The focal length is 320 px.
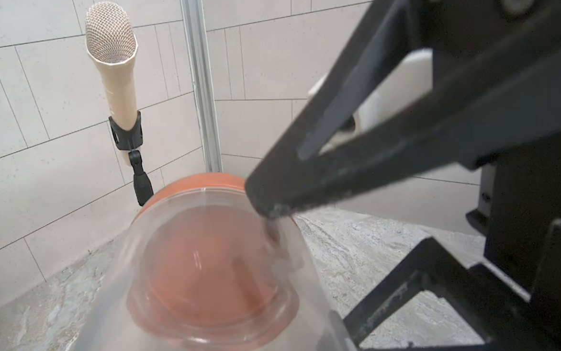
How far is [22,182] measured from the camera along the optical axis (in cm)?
44.9

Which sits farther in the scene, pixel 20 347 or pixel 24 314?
pixel 24 314

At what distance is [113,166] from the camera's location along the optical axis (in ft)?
1.929

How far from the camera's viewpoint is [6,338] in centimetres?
33.2

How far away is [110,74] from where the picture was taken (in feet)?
1.049

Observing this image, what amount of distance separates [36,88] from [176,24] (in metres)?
0.335

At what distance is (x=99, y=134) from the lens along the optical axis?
0.564m

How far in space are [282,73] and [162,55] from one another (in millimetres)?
255

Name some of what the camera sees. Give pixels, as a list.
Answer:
- clear jar [218,325]

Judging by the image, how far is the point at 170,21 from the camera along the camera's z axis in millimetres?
700

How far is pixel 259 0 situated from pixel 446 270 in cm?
63.3

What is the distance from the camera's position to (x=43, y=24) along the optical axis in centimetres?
47.8

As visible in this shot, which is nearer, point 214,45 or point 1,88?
point 1,88

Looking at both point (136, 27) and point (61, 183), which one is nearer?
point (61, 183)

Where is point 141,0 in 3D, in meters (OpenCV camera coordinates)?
(-0.273, -0.312, 0.634)

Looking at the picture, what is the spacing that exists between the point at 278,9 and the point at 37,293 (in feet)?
2.050

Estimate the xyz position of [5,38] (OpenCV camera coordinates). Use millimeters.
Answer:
(-400, -189, 433)

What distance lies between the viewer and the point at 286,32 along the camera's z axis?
66.6 cm
